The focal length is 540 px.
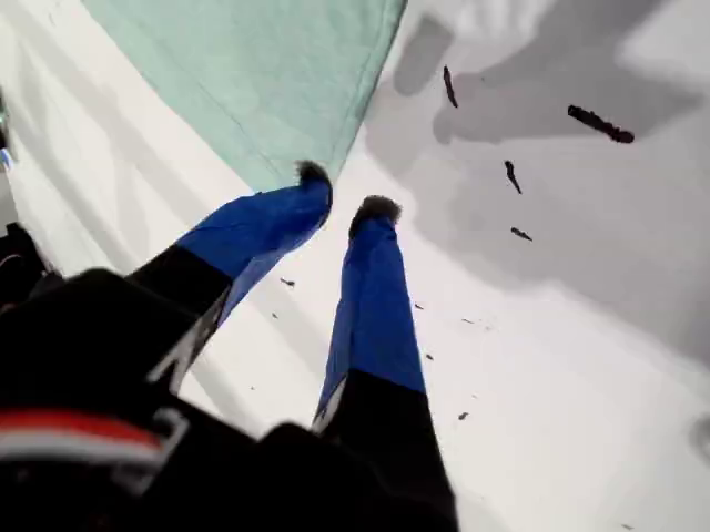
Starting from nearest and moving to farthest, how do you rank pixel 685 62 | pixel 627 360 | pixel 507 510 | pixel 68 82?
1. pixel 685 62
2. pixel 627 360
3. pixel 507 510
4. pixel 68 82

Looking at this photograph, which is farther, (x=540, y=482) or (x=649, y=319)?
(x=540, y=482)

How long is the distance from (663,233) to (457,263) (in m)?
0.06

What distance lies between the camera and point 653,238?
0.12 metres

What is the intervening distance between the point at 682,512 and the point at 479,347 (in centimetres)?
6.7

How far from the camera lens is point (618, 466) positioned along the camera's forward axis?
0.494ft

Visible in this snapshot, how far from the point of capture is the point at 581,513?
0.17 m

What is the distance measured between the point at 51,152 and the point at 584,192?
490mm

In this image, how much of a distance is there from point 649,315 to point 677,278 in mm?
12

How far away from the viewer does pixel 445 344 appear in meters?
0.19

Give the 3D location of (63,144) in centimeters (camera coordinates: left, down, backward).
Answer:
(23.6, -10.0, -45.0)

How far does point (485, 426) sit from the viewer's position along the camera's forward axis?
18.5cm

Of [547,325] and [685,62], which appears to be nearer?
[685,62]

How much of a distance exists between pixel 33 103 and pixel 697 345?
1.700 ft

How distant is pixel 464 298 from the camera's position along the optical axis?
172mm

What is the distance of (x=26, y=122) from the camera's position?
519 mm

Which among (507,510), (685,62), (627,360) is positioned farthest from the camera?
(507,510)

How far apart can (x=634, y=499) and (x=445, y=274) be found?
81mm

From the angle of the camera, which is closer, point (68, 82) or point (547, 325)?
point (547, 325)

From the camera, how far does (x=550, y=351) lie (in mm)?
155

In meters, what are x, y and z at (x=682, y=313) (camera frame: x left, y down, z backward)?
(-0.074, 0.010, -0.122)

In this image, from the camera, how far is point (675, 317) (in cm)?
12.4

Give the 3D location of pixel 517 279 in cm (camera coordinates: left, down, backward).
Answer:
(-4.7, 0.4, -15.5)
